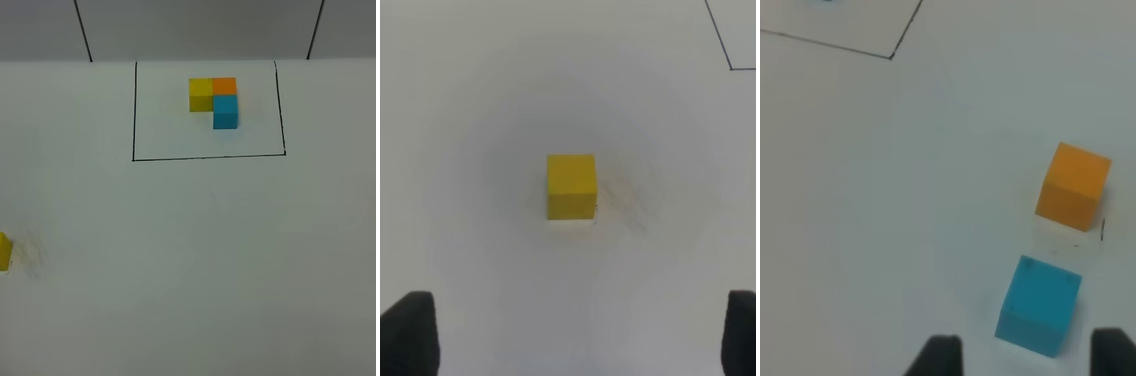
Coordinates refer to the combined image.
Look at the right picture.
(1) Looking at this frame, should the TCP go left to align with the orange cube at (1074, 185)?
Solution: No.
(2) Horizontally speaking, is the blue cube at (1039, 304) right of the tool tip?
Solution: Yes.
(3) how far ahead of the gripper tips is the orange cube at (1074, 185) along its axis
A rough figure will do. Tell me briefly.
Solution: 0.29 metres along the approach axis.
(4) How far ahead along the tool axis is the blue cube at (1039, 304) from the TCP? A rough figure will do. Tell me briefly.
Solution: Close to 0.21 metres.
